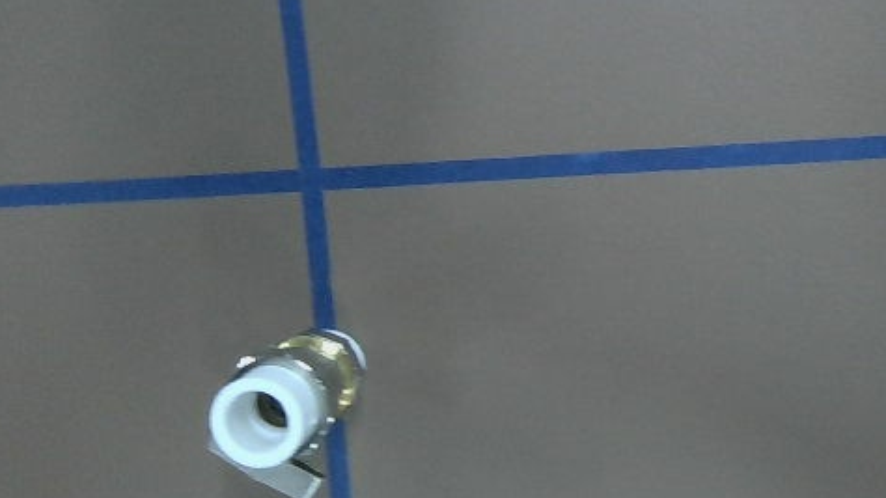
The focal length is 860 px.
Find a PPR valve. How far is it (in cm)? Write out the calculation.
Position in the image: (271, 418)
Edge pixels: (232, 378), (335, 422)
Span in the image = √((335 − 232)² + (422 − 378)²) = 112 px
Physical span ≈ 4.0 cm
Depth = focal length × physical span / span in the image = 860 × 4.0 / 112 = 30.7 cm
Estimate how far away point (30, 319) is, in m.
0.398
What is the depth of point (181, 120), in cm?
38.4
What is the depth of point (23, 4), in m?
0.382
